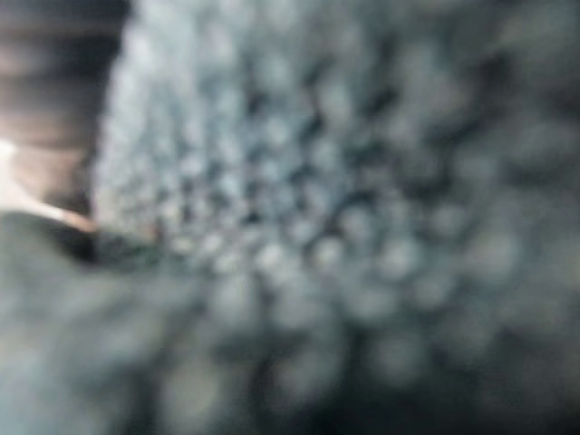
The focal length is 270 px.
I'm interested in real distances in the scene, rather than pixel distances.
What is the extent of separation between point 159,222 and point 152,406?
41 mm

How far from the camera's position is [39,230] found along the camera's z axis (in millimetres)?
75

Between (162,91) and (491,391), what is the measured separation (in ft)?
0.267

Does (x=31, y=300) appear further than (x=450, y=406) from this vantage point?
Yes

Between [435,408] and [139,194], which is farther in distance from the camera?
[139,194]

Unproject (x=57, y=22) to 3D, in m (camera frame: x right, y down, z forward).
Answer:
(-0.095, -0.087, 0.112)

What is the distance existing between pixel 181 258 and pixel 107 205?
0.072ft

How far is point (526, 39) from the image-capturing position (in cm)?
3.5

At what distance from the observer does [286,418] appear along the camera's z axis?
4.0cm

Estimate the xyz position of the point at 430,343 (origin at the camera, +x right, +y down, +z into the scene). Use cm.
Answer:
(2.0, 1.6, 3.8)

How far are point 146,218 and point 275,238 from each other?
0.034m

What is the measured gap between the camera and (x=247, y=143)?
6.5 centimetres

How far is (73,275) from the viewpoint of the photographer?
6.2cm

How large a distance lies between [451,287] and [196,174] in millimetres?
55

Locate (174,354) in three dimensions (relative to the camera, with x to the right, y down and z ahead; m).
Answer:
(-0.021, 0.025, 0.053)

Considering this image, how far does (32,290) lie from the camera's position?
0.213 ft

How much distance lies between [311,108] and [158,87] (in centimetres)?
4.1

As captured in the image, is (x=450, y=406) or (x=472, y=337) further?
(x=472, y=337)

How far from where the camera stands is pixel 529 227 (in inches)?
2.11

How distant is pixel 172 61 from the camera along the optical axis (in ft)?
0.208

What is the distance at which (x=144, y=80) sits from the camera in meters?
0.065
